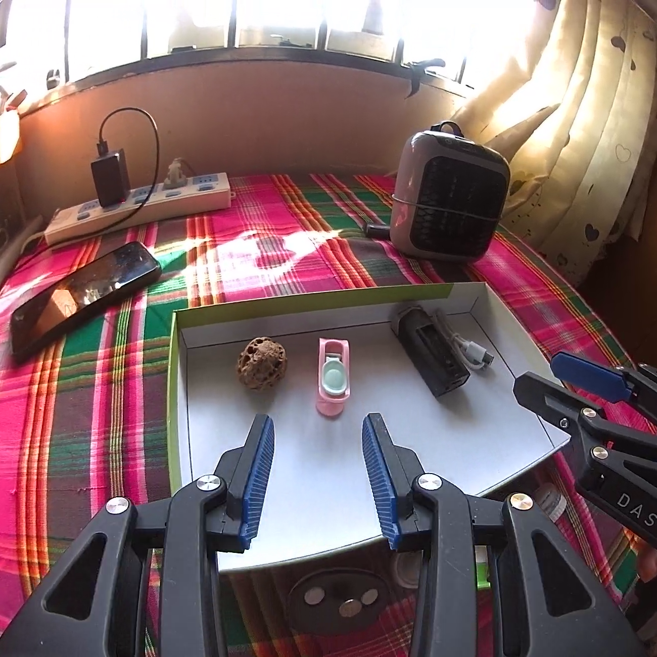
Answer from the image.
**Question:** If the photo were rotated 180 degrees, which side of the walnut would the phone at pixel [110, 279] be on, left or right?
[A] left
[B] right
**Answer:** B

**Question:** Sweeping your gaze from the left side of the picture, which of the walnut or the phone would you notice later?
[A] the phone
[B] the walnut
**Answer:** B

